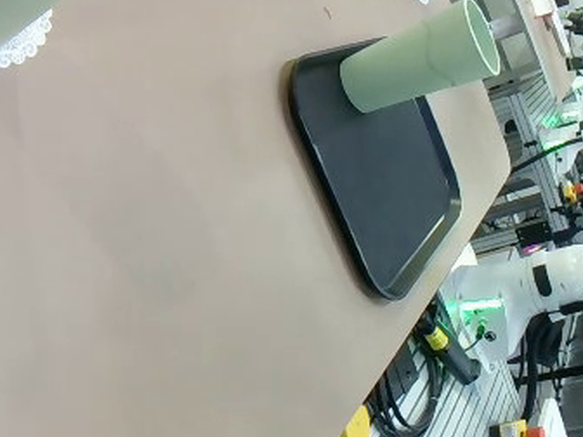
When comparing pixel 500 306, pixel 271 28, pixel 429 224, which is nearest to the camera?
pixel 271 28

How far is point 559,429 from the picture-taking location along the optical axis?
130.6cm

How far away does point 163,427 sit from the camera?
0.366 m

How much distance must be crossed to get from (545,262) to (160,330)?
34.59 inches

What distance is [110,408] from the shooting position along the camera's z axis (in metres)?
0.339

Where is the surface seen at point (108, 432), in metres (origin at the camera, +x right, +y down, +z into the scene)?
(-0.105, 0.119, 0.333)

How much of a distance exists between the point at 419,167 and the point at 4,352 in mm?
596

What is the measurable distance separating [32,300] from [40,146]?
9.1 cm

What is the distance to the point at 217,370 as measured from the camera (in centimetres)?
41.7

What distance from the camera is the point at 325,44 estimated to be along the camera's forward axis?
2.222 ft

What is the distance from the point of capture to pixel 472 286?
1.129m

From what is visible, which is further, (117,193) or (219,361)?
(219,361)

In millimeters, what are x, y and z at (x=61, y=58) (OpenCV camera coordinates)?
(-147, -103, 377)

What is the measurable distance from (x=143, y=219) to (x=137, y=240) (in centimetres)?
1.6

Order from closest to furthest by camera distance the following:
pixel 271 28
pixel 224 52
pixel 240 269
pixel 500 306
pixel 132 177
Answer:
pixel 132 177
pixel 240 269
pixel 224 52
pixel 271 28
pixel 500 306

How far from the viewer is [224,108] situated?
0.500 m

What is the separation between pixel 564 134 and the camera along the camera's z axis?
8.554ft

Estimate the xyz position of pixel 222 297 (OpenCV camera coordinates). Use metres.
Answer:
(-0.049, 0.055, 0.441)

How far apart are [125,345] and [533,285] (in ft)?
2.928

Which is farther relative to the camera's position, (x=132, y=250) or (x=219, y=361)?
(x=219, y=361)

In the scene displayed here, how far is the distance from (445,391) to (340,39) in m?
0.626

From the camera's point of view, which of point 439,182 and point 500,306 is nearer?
point 439,182

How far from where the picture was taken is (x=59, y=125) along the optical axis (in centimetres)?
36.4
